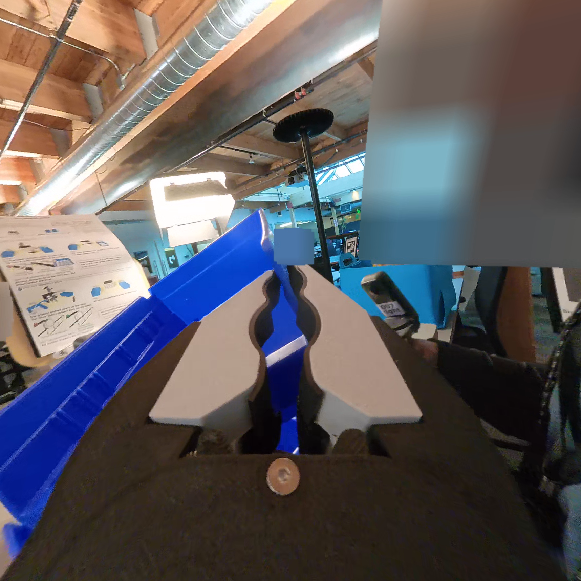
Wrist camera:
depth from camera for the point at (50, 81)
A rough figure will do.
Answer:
About 112in from the camera.
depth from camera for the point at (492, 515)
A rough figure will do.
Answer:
About 2in from the camera.
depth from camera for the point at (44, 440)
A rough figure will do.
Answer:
About 7in from the camera.
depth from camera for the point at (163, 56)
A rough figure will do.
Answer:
About 81in from the camera.
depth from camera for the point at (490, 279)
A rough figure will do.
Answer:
About 52in from the camera.
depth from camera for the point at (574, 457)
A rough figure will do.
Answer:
About 9in from the camera.
